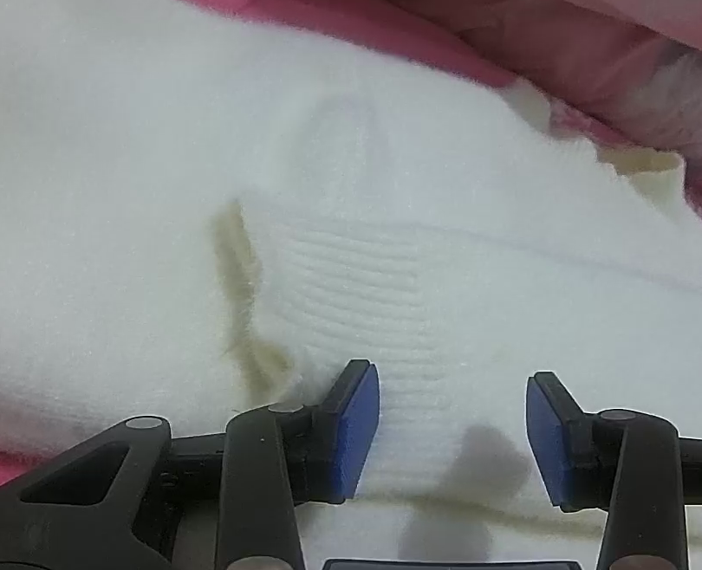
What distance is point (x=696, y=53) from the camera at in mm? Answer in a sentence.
It's 447 millimetres away.
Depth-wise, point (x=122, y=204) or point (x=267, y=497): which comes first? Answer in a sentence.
The closer one is point (x=267, y=497).
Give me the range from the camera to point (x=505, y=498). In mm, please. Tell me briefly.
Looks like 152 millimetres.
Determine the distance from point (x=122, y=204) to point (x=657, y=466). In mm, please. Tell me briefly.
About 124 millimetres, straight-line.
